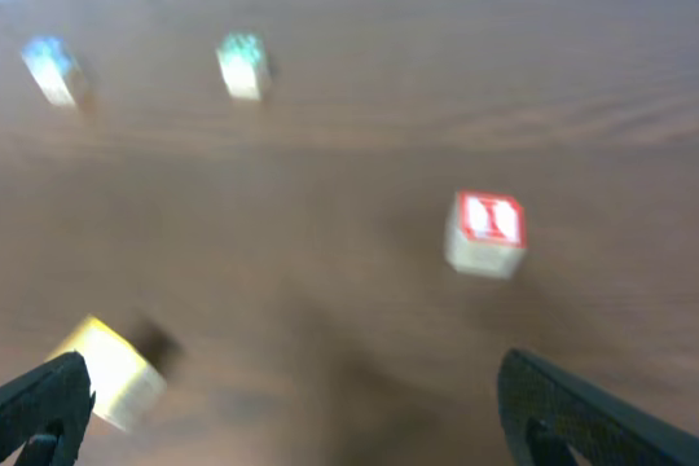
Input: would 0.22 metres of forward travel leave the gripper short of the block at pixel (486,247)
Output: no
Input: How far left or right of the fingertips is the block at pixel (486,247)? Reply in plain English.
Output: Roughly 0.102 metres to the right for the block at pixel (486,247).
